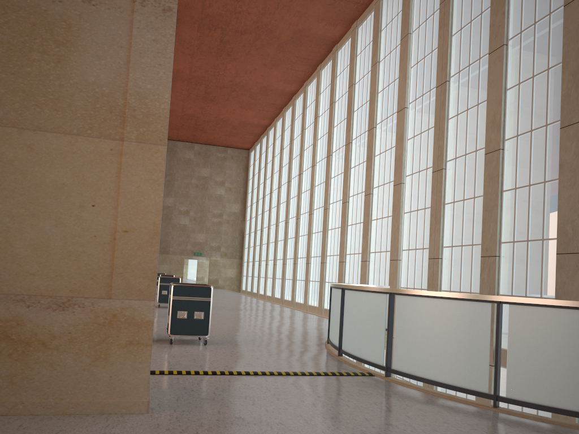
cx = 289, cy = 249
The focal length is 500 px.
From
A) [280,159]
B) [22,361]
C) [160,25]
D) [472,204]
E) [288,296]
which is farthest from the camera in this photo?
[280,159]

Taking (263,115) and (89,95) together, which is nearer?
(89,95)

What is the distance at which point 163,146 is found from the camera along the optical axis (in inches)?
263

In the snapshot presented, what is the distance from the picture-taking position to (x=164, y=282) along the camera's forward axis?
24.5m

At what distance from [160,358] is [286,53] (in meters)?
29.1

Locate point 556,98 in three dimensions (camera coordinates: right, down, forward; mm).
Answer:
(7644, -4328, 14317)

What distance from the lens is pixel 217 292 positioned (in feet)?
160

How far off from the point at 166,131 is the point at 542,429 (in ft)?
21.4

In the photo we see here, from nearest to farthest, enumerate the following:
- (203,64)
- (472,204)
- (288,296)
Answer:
(472,204), (203,64), (288,296)

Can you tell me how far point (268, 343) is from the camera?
1395cm

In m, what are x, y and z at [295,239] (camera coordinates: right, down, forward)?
(0.46, -0.77, 39.05)

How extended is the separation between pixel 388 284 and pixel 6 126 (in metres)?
19.1

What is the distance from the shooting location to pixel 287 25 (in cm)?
3079

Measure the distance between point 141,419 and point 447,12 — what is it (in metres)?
19.8

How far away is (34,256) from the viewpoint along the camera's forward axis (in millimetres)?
6238

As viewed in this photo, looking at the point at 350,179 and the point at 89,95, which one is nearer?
the point at 89,95

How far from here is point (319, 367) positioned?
34.7 ft

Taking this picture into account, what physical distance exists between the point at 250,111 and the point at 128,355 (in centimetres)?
4336

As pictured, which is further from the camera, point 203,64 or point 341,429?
point 203,64

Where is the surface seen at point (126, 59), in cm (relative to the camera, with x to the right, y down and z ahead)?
(-215, -253, 662)

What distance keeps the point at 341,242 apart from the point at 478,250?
12.7 m

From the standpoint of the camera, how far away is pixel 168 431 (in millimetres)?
5803

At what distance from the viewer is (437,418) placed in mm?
7077
